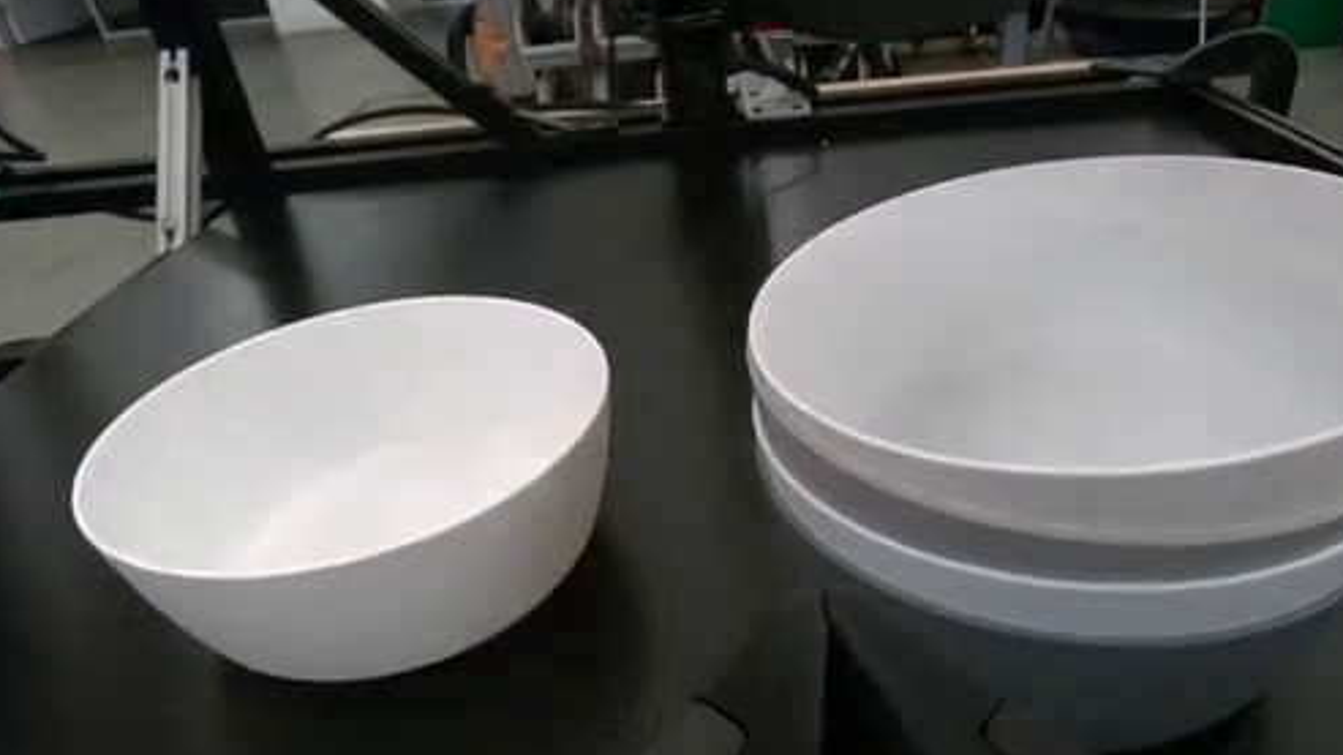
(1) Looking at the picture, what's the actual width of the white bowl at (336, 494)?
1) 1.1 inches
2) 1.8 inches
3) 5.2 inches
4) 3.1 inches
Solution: 3
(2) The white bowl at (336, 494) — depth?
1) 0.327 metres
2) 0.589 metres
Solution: 1
